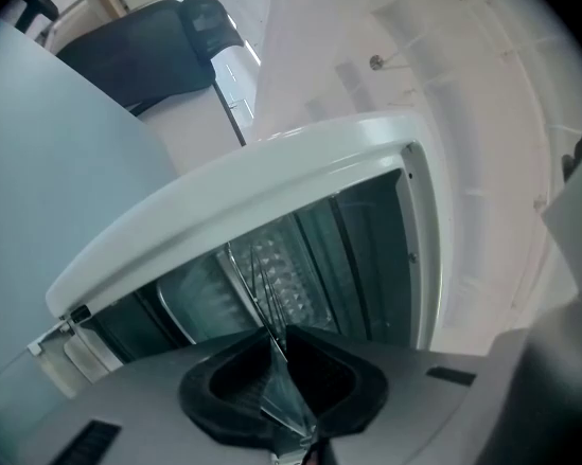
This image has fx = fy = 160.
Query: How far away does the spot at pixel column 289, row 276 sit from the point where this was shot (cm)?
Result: 32.9
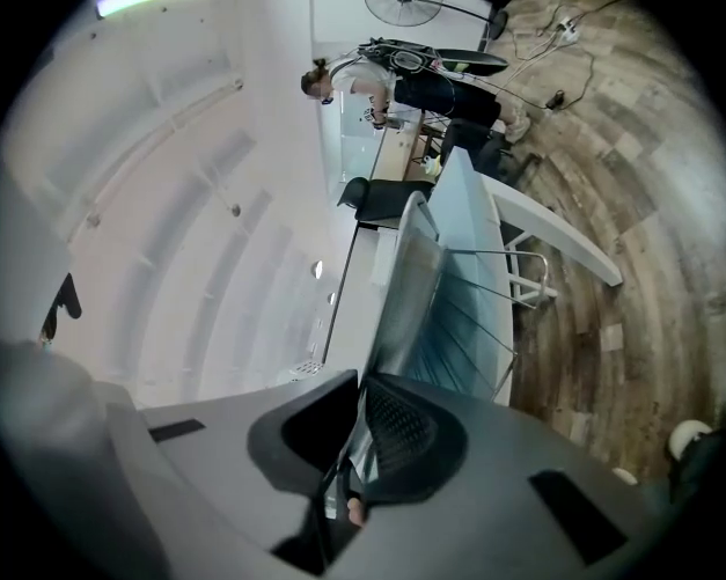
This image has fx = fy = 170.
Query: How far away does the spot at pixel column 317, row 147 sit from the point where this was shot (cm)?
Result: 262.8
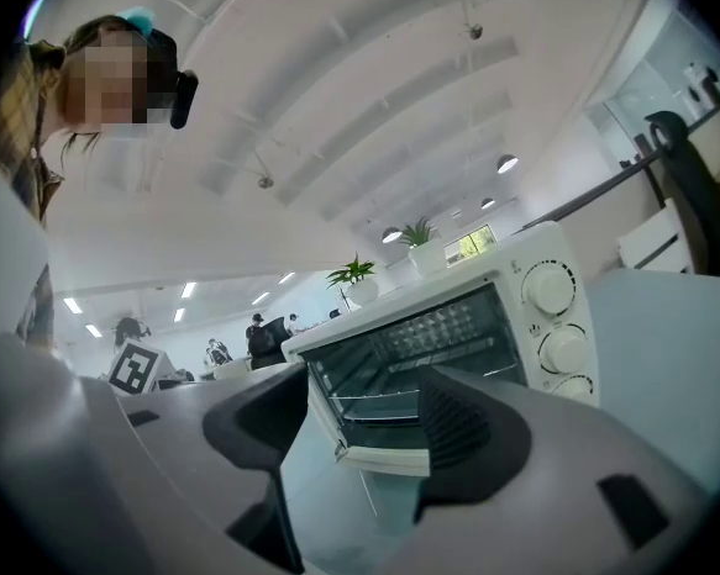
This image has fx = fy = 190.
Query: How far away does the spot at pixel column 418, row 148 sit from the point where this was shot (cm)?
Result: 306.4
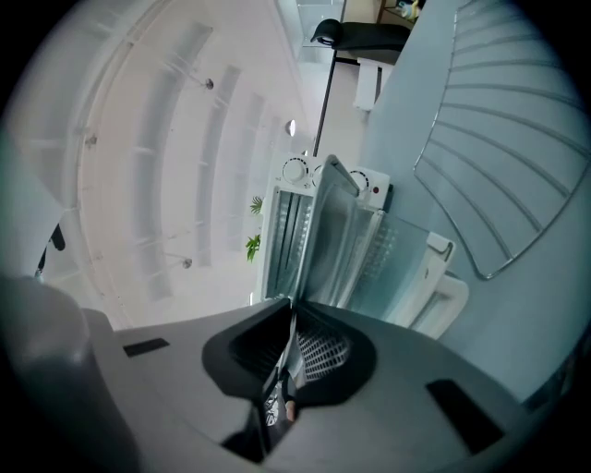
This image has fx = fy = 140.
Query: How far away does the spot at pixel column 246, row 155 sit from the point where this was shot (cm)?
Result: 359.5
